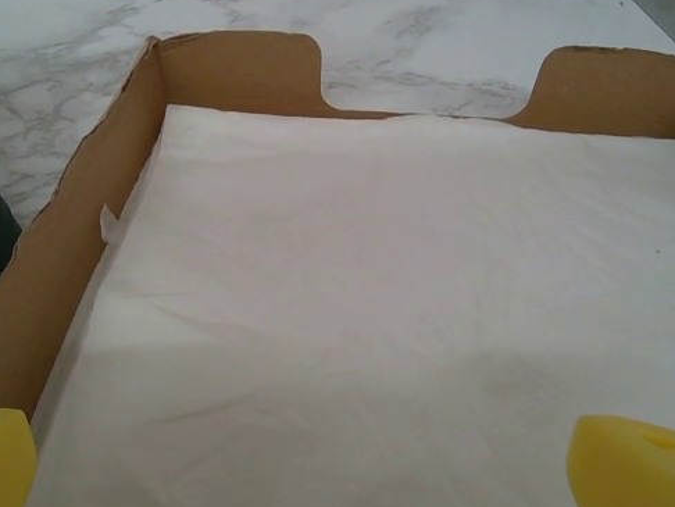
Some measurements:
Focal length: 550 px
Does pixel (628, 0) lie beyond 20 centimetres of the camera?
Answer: Yes
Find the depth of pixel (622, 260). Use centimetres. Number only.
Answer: 16.7
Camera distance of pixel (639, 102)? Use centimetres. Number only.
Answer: 20.5
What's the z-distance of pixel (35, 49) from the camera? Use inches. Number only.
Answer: 10.8
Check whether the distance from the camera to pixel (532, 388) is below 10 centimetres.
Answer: No
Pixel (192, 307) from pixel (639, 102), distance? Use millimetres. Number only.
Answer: 175
